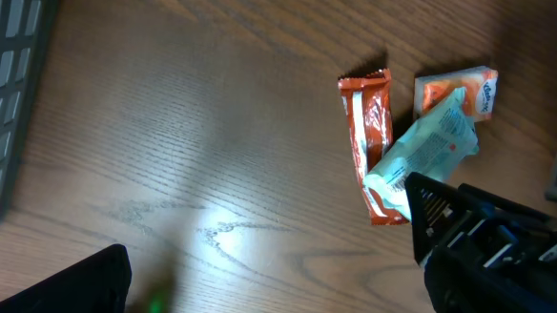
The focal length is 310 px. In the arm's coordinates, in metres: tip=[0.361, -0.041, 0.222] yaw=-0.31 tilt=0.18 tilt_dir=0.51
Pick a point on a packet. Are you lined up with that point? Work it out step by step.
Packet: pixel (428, 152)
Where the gripper would land: (247, 113)
Offset right in the image ≈ 0.166 m
Offset up in the image ≈ -0.027 m
Image right, in the arm's axes = (cos(yaw), sin(yaw)) = (cos(-0.31), sin(-0.31)) = (0.952, -0.305)
Image up, in the arm's axes = (-sin(yaw), cos(yaw)) = (0.305, 0.952)
Move = offset right · image right + offset up · image up = 0.166 · (0.952, -0.305) + (-0.027) · (0.305, 0.952) = (0.150, -0.076) m
Target = tip + move = (0.361, -0.041) + (0.150, -0.076) = (0.511, -0.117) m
Length of the move = √(0.150² + (-0.076)²) = 0.168 m
Lined up (within 0.02 m)? 0.168 ≥ 0.02, so no
